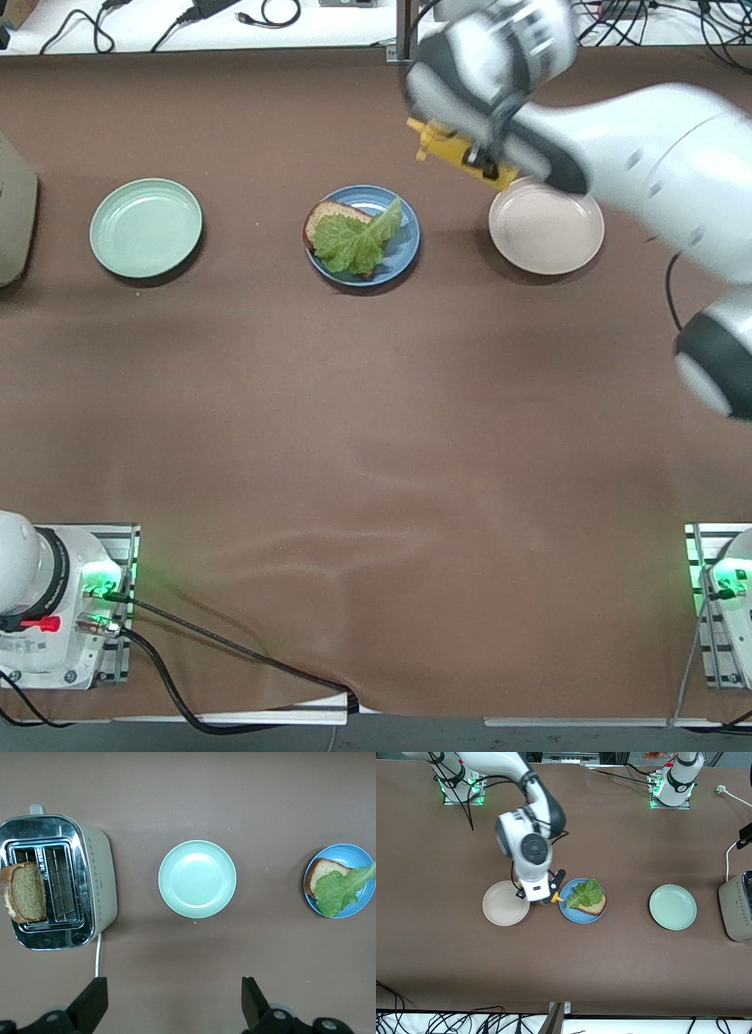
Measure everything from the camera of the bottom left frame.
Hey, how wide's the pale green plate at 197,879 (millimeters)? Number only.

199

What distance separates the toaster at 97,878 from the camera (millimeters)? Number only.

450

